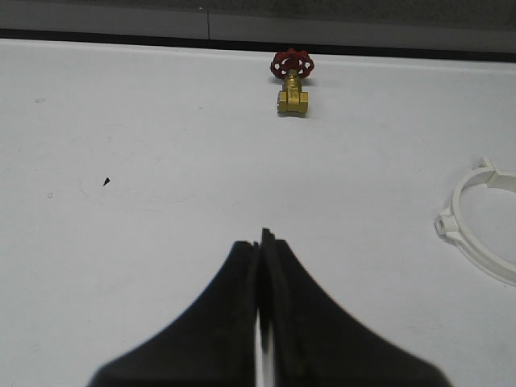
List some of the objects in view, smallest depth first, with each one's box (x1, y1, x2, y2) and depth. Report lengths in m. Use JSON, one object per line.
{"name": "white plastic ring", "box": [435, 157, 516, 285], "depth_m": 0.361}
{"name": "brass valve with red handle", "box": [270, 48, 314, 114], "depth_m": 0.476}

